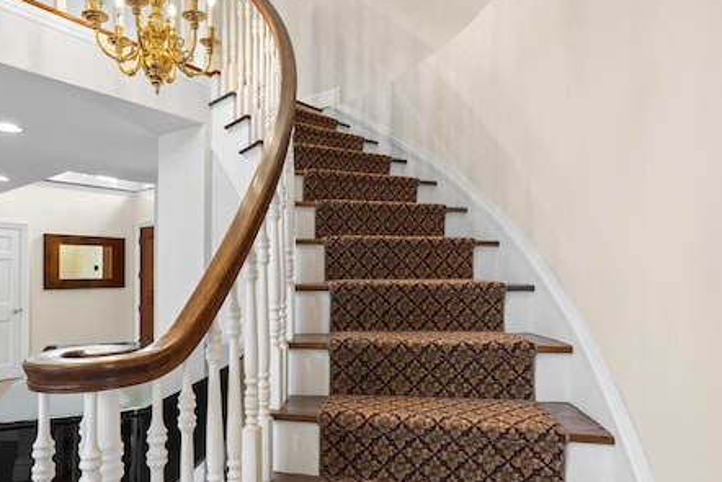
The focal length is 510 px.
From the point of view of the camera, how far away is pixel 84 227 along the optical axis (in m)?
6.86

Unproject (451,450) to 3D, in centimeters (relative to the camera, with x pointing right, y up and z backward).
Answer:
(26, -61, -149)

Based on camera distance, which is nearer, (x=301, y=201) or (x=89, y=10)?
(x=89, y=10)

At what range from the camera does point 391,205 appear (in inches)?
104

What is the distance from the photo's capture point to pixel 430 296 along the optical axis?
211 cm

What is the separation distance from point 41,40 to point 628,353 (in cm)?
280

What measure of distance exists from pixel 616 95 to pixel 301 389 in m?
1.34

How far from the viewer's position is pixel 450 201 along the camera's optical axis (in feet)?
9.88

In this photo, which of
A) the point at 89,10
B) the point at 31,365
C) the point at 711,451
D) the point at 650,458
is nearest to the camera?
the point at 31,365

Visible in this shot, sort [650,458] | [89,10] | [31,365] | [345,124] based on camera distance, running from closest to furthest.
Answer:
[31,365]
[650,458]
[89,10]
[345,124]

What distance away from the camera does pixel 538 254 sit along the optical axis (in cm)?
218

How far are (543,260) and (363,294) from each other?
74 cm

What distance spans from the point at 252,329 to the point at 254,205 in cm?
34

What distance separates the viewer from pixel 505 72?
2504 millimetres

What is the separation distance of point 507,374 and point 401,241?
0.82m

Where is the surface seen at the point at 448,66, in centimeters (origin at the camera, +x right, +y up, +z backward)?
(50, 103, -312)

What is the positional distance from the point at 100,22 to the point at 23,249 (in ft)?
18.2

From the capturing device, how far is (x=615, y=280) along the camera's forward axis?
1558 millimetres

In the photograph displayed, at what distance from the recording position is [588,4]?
1.79 metres

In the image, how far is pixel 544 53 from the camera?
2.12 metres

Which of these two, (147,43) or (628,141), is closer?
(628,141)

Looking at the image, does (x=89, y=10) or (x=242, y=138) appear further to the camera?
(x=242, y=138)

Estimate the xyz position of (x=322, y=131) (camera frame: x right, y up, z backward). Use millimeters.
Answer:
(-256, 692, -3260)
